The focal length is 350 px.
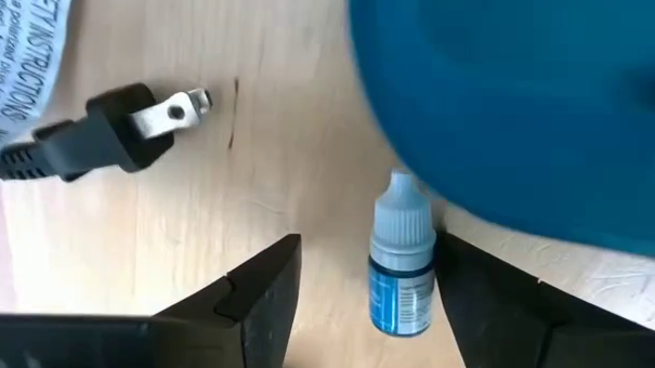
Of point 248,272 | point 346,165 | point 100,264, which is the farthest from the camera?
point 100,264

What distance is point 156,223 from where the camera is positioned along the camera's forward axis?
0.113 m

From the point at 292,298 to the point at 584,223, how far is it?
8.6 centimetres

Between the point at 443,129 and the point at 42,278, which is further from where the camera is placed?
the point at 42,278

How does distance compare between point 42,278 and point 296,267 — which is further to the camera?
point 42,278

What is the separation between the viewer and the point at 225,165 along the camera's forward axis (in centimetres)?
10.3

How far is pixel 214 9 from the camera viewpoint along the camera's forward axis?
0.086 meters

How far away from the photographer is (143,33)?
9.0 centimetres

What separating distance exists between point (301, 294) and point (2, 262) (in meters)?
0.111

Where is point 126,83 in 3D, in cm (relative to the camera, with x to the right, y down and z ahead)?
(-5.5, -2.7, 9.5)

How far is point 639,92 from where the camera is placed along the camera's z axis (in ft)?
0.268

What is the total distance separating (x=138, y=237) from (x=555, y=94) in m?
0.127

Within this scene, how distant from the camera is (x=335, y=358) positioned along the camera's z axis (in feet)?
0.419

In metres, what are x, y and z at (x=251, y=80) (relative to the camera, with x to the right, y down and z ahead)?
(-0.020, -0.027, 0.092)

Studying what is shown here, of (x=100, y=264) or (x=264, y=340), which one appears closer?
(x=264, y=340)

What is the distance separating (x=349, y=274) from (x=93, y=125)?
0.263 ft

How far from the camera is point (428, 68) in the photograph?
0.082 metres

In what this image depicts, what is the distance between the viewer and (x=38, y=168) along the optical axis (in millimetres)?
84

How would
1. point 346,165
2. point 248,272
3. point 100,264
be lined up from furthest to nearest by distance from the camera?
point 100,264 > point 346,165 > point 248,272

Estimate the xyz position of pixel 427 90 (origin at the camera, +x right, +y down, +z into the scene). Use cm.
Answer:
(2.4, -2.2, 8.4)

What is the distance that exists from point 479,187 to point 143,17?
0.317 ft

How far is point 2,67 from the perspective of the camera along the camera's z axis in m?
0.082
